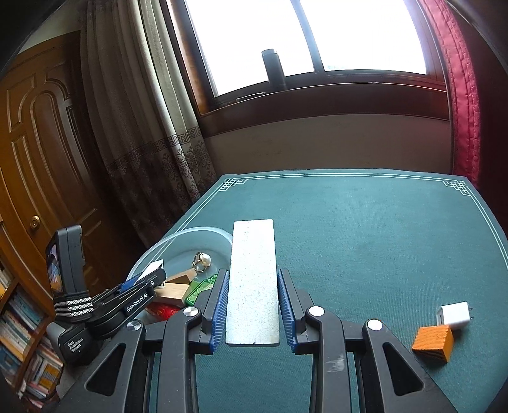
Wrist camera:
Prompt: Rotate the picture 90 degrees anticlockwise: which edge, top or bottom, is the green table cloth @ (387,246) now closer to?
Response: top

Prompt: Of two statements, 'the green table cloth @ (387,246) is left of the centre' and 'the green table cloth @ (387,246) is right of the centre', which is false, the first or the second?
Response: the first

